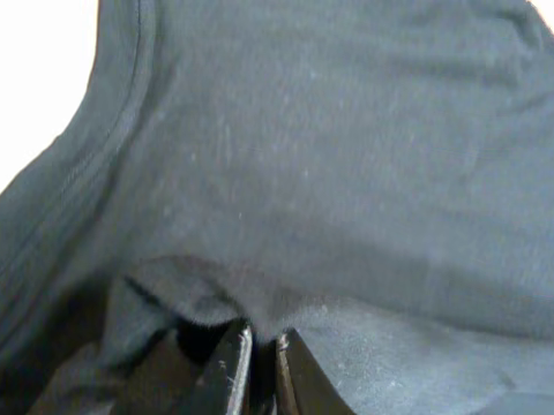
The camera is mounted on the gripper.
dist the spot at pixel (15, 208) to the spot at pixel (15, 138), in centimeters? 3.3 centimeters.
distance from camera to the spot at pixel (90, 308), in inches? 6.4 inches.
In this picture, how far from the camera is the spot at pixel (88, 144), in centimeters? 17.3 centimeters.
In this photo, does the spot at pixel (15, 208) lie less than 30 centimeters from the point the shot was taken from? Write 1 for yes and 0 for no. 1
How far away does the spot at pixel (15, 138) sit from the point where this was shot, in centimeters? 16.6 centimeters.
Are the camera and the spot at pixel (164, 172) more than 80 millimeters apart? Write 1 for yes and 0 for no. 1
